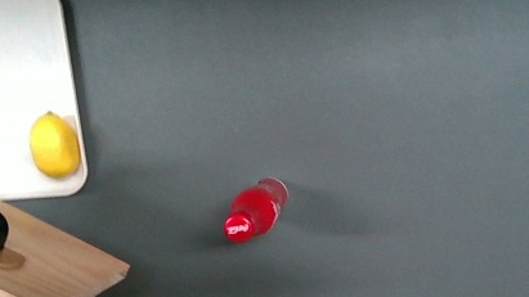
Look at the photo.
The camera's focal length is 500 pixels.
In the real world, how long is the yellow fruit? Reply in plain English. Around 81 millimeters, longest side.
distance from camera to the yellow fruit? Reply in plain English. Close to 610 millimeters.
